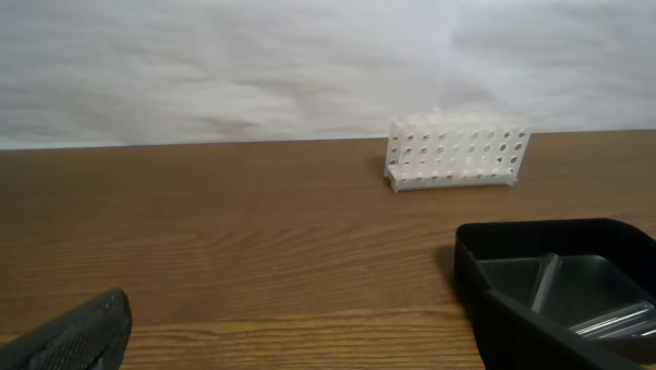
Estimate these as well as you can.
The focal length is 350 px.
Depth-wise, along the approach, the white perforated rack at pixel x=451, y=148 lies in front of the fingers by 367 millimeters.
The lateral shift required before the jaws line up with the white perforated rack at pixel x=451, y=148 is 188 millimeters right.
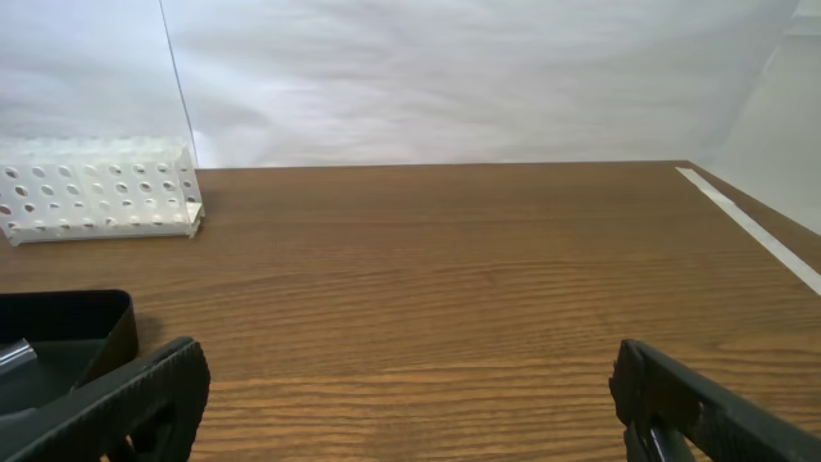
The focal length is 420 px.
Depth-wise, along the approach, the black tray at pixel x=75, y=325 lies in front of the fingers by 138 millimeters.
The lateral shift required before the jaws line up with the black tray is 262 millimeters left.
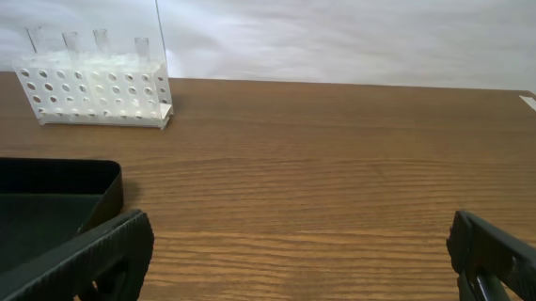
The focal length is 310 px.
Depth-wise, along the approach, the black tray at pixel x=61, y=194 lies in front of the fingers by 152 millimeters.
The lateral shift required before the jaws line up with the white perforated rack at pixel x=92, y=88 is 307 millimeters left.
